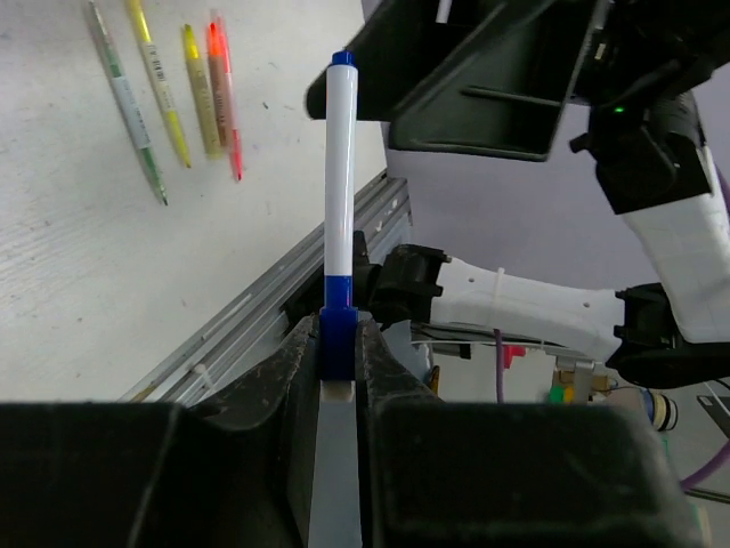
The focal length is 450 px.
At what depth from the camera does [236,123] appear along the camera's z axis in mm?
411

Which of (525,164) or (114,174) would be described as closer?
(114,174)

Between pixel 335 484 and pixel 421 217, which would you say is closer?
pixel 335 484

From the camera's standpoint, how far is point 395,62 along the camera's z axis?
0.216m

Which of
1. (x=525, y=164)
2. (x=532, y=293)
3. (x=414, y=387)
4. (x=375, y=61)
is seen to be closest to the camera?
(x=414, y=387)

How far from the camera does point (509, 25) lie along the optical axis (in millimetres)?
165

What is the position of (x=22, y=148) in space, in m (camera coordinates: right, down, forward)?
(-0.196, -0.076, 0.260)

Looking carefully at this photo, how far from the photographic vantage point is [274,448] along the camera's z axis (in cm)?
6.6

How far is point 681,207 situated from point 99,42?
0.408 metres

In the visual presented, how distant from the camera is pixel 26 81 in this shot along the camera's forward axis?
0.260 metres

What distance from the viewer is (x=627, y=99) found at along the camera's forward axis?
0.866 ft

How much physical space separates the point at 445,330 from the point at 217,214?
0.567 meters

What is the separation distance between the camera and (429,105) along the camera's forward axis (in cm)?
16.5

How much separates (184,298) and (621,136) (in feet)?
1.111

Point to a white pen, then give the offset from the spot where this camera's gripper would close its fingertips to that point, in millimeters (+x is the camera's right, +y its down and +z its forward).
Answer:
[339, 183], offset (0, -47, -6)

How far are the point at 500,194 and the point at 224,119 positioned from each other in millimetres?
496

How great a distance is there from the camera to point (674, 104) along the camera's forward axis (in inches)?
10.68

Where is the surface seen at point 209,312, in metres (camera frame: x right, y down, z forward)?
(-0.132, 0.030, 0.403)
